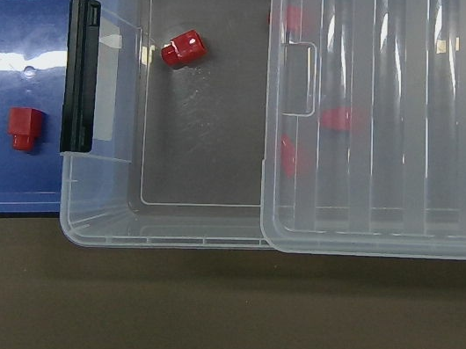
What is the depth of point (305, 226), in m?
0.668
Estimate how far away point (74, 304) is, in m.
0.819
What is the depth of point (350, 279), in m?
0.834
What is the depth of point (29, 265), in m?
0.819
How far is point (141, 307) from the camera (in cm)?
82.4
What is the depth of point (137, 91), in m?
0.853
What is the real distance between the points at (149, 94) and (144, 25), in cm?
10.3
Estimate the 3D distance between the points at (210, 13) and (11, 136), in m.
0.322
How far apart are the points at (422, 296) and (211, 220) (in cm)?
30.9
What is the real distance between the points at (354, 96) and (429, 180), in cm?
12.5
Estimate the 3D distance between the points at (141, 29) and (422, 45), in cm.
41.6
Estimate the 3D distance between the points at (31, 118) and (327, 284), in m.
0.467
